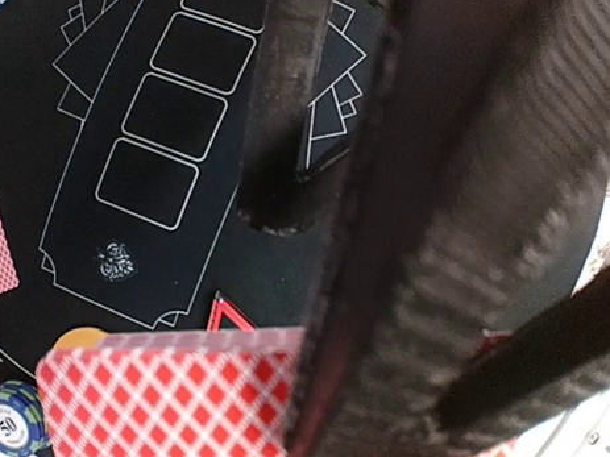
The depth of the surface at [414, 165] is 2.7 cm.
In the real scene, the surface at [171, 144] and the surface at [24, 445] are separated by 17.9 cm, point to point.
Comparing the surface at [191, 307] with the surface at [422, 162], the nearer to the camera is the surface at [422, 162].
Between the surface at [360, 63] and the surface at [318, 12], the more distant from the lens is the surface at [360, 63].
The photo places the surface at [171, 144] at a depth of 20.7 cm.
From where the picture was taken, the surface at [24, 445] is about 18.4 cm away.
The 3D distance between the surface at [191, 307] and the surface at [414, 165] comes to 19.9 cm.
